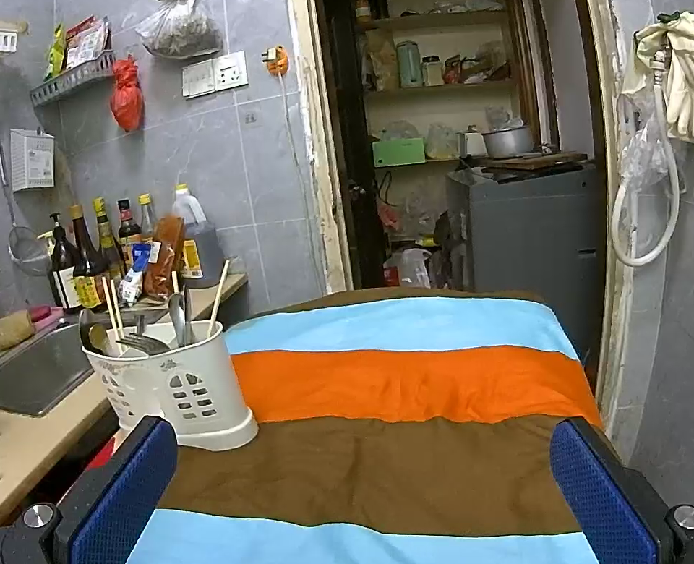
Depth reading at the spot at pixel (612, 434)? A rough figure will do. About 43in.
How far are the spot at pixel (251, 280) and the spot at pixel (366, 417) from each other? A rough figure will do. About 28in.
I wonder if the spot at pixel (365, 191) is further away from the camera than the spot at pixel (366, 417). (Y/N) Y.
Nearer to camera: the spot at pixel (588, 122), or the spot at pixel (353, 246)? The spot at pixel (353, 246).
